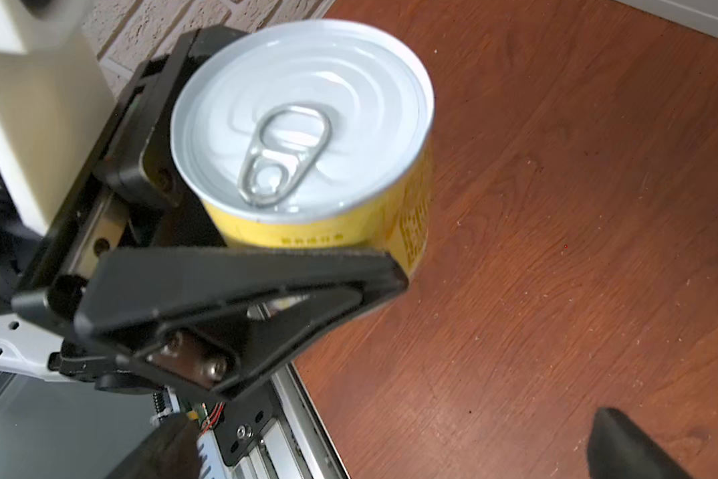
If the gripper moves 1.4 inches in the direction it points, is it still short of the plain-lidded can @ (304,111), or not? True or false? true
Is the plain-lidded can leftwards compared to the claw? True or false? true
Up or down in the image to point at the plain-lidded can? up
